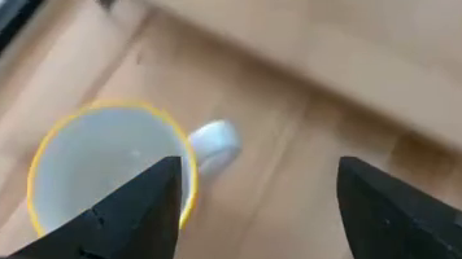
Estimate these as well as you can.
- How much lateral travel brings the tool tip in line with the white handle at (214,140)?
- Looks like 0.7 inches to the left.
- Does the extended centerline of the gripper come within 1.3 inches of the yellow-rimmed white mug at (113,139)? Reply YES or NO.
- NO
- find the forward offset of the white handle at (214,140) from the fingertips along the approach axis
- Roughly 4.3 inches.
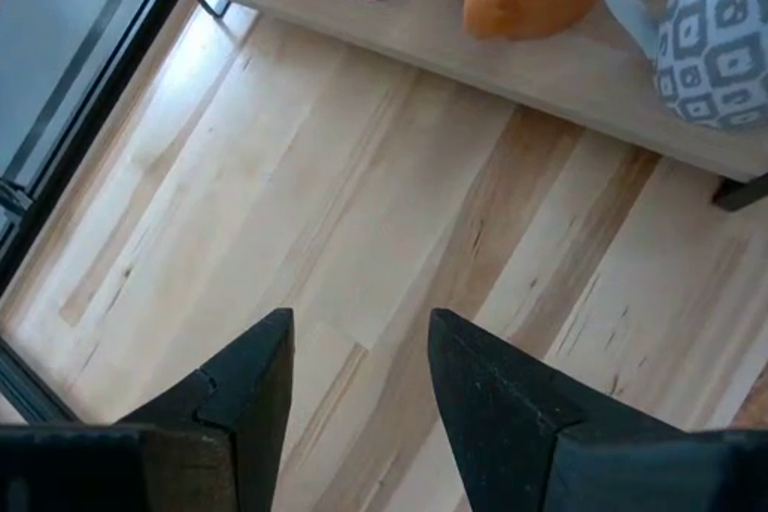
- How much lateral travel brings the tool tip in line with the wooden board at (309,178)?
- Looks like 0.9 inches to the left.
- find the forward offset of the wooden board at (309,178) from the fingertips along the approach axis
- Roughly 10.1 inches.
